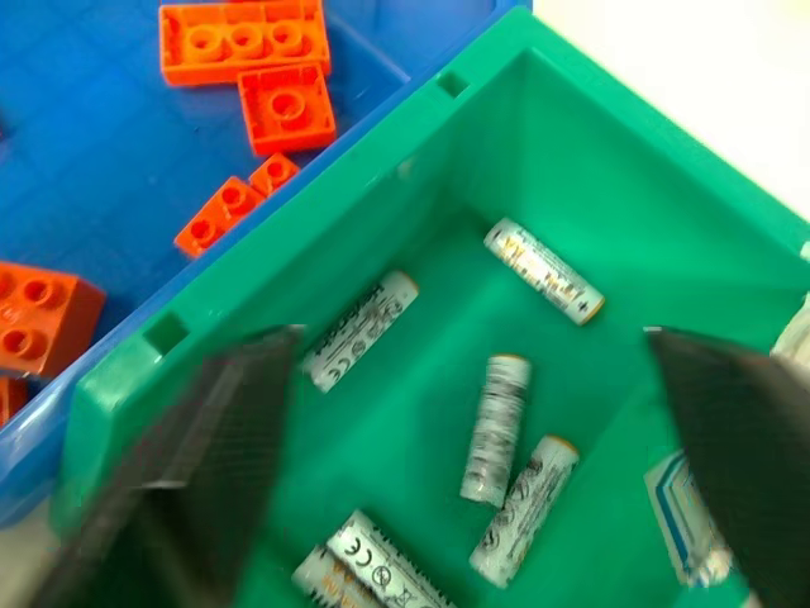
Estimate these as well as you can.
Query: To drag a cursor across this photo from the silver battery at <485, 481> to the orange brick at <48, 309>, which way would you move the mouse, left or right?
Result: Left.
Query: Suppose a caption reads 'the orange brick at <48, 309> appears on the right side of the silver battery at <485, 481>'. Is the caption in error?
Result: Yes.
